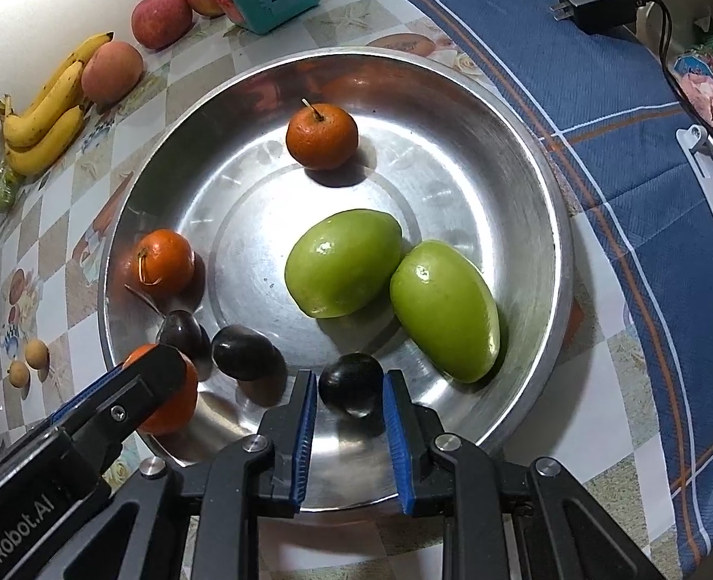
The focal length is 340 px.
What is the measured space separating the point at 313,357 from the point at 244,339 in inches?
1.33

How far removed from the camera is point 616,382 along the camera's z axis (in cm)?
12.1

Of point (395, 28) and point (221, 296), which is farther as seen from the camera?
point (395, 28)

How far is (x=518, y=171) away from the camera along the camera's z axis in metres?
0.13

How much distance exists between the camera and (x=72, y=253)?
20.9 cm

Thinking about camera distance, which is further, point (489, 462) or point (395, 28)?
point (395, 28)

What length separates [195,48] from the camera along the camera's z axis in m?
0.24

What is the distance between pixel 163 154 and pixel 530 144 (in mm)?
198

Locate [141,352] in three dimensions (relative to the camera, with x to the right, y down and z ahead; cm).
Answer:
(-9.0, 2.6, 11.8)

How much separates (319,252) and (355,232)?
0.02 meters

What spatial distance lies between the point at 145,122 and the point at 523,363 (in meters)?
0.32

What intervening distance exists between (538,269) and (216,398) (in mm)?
163

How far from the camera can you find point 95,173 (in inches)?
8.84

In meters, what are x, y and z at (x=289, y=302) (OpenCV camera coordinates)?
(-0.033, 0.006, 0.161)

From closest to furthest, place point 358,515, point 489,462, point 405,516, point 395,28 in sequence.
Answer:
point 489,462 → point 358,515 → point 405,516 → point 395,28

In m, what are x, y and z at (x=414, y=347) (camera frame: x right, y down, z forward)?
(0.026, 0.025, 0.145)

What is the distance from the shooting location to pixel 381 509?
0.334ft

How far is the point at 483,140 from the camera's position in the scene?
13.9 cm

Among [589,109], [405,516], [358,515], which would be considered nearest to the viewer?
[358,515]

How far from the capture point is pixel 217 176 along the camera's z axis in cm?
18.6

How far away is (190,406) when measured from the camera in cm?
11.9

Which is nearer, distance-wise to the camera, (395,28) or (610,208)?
(610,208)

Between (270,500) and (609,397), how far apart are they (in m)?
0.15
